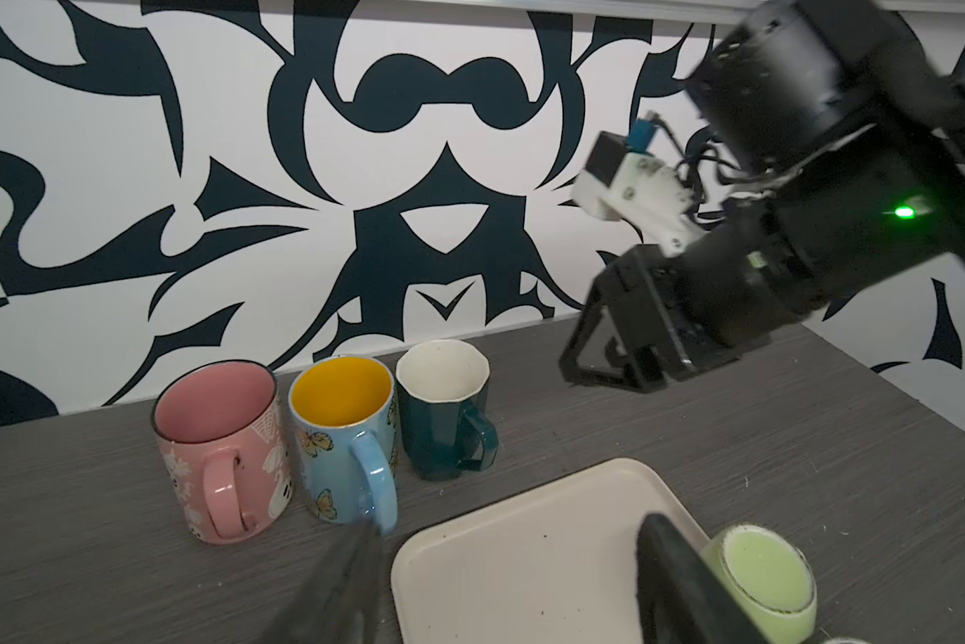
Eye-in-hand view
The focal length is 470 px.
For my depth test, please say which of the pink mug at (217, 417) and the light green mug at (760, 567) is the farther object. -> pink mug
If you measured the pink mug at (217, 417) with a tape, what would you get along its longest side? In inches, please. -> 5.5
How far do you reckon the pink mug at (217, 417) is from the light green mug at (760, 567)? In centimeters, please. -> 43.0
